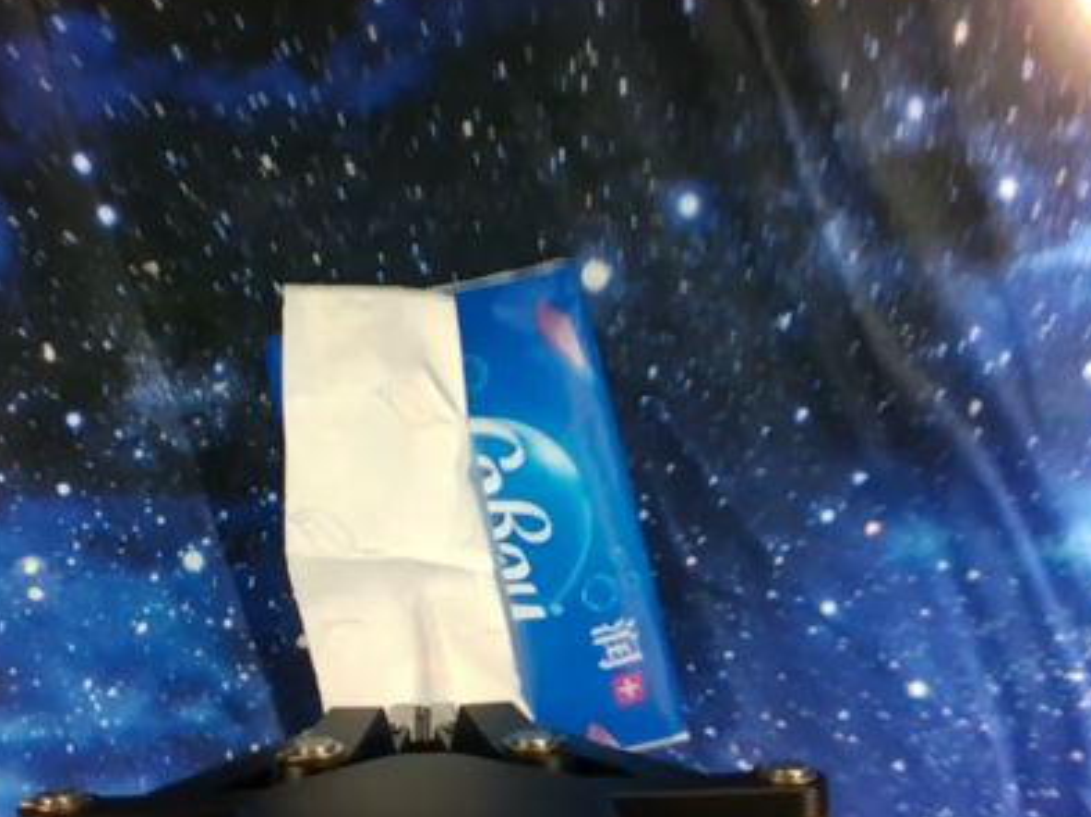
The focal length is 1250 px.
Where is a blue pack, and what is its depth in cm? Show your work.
Location: (582, 607)
Opposite edges: (491, 530), (632, 499)
Size in the image = sqrt((632 - 491)^2 + (530 - 499)^2) = 144 px
Actual size ≈ 4.2 cm
Distance from the camera = focal length * actual size / size in the image = 1250 * 4.2 / 144 = 36.5 cm
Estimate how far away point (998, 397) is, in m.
0.403
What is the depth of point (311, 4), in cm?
40.2
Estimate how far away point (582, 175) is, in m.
0.402
